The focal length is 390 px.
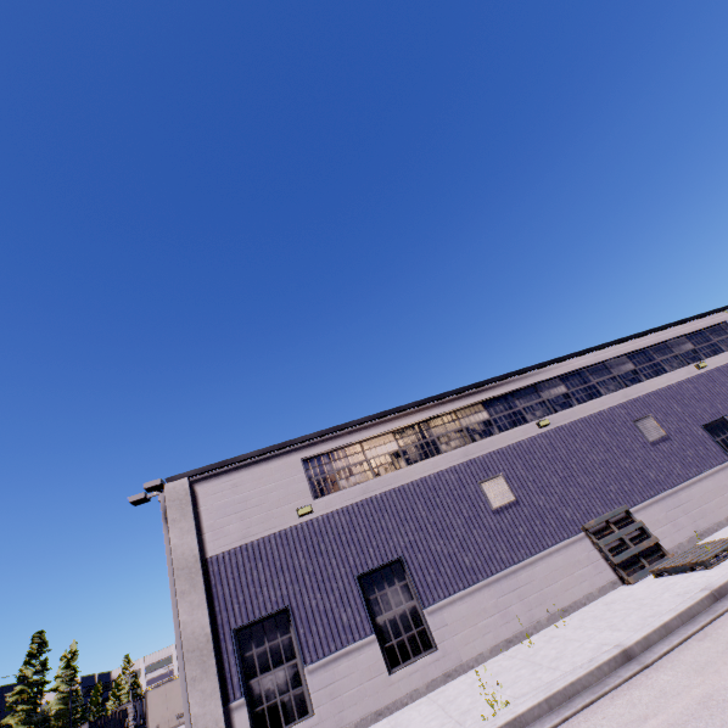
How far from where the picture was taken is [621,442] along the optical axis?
578 inches

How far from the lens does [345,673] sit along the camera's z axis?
9.99 metres

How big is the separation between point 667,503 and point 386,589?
34.3 ft

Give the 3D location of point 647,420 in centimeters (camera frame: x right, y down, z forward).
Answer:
(1141, 235, 1534)

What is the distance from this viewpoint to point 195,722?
9108 mm

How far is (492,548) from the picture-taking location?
12075mm

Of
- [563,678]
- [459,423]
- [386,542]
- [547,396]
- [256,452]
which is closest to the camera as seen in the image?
[563,678]

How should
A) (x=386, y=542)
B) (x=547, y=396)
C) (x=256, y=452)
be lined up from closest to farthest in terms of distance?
(x=386, y=542) → (x=256, y=452) → (x=547, y=396)

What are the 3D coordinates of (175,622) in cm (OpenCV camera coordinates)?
(-699, 971, 1451)

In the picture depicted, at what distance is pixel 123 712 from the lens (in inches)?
2282

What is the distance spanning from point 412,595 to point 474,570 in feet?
6.73

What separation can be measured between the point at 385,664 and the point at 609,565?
764 cm

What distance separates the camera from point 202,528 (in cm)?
1170

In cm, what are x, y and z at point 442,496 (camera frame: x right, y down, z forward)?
(265, 449, 1289)

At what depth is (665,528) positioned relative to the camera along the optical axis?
12898 millimetres

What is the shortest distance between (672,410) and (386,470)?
12349 millimetres

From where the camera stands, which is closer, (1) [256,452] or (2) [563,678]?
(2) [563,678]

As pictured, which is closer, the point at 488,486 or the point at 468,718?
the point at 468,718

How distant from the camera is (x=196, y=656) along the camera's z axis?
981 centimetres

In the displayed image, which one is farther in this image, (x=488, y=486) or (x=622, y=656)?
(x=488, y=486)

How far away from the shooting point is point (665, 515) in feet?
43.2

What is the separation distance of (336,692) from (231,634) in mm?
3072

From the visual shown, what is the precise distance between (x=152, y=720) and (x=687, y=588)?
109 ft
